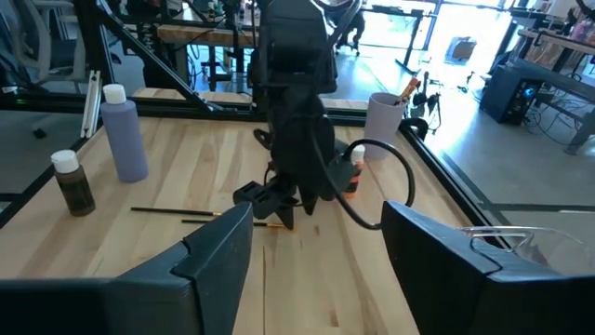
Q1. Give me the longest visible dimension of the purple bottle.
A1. approximately 16.6 cm

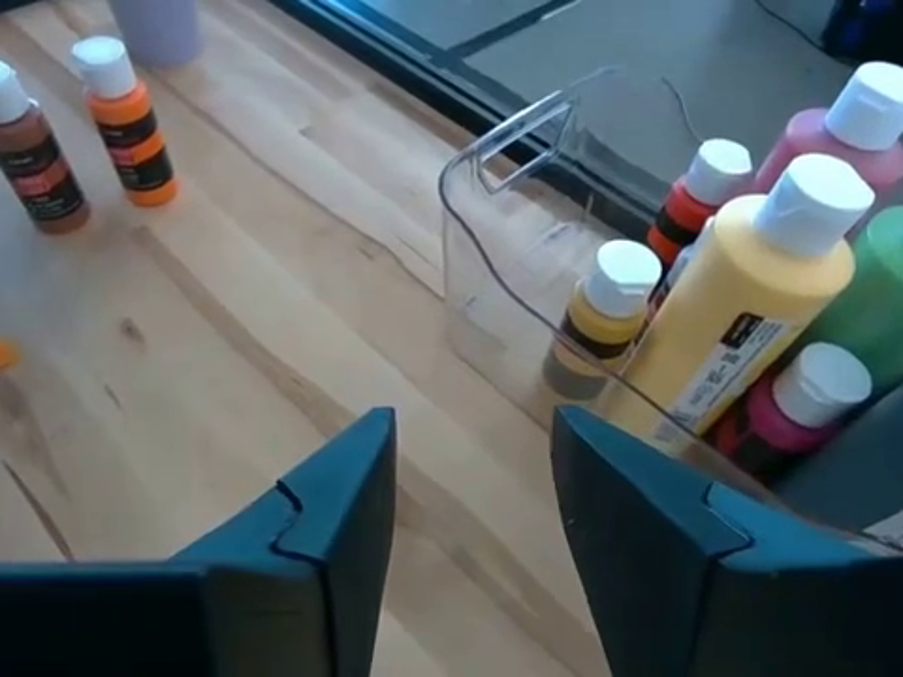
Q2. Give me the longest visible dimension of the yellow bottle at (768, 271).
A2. approximately 11.8 cm

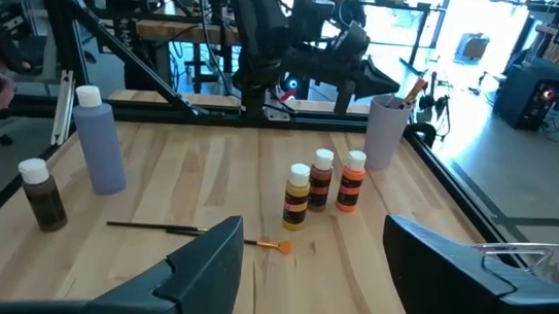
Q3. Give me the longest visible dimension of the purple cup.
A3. approximately 13.9 cm

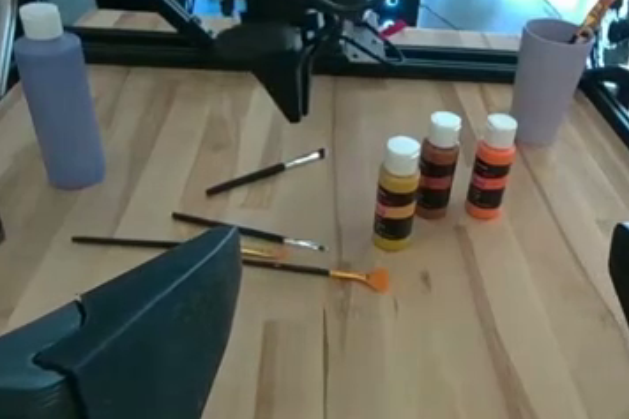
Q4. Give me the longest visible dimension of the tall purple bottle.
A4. approximately 16.5 cm

